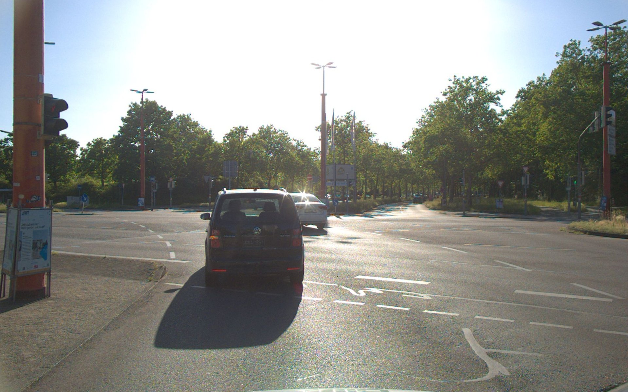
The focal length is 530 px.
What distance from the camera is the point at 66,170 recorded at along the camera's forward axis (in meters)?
78.8

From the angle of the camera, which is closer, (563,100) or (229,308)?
(229,308)

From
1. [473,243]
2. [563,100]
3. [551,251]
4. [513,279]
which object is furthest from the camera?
[563,100]

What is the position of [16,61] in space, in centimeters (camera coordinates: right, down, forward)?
(-440, -182, 769)

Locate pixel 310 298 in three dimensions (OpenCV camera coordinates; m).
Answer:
(-0.13, 1.52, 7.99)

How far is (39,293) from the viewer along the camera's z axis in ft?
25.4

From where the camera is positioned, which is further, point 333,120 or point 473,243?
point 333,120

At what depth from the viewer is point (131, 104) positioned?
250ft

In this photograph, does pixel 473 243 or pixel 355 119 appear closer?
pixel 473 243

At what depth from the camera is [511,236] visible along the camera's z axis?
1818 centimetres

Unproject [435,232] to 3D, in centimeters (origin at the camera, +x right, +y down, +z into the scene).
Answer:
(451, 146, 2052)

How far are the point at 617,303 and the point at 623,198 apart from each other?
54368 millimetres

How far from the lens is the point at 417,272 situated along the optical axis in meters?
10.7

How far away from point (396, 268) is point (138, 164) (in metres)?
66.1

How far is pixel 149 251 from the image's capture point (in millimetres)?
14634

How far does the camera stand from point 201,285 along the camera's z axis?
916 centimetres

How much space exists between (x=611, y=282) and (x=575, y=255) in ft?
12.3

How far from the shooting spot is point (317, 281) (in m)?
9.67

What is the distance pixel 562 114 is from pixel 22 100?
2216 inches

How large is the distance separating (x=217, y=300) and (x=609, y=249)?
37.6ft

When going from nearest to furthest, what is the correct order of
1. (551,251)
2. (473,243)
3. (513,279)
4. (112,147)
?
(513,279), (551,251), (473,243), (112,147)

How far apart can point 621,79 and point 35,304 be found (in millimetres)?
56350

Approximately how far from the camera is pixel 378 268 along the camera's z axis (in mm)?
11187
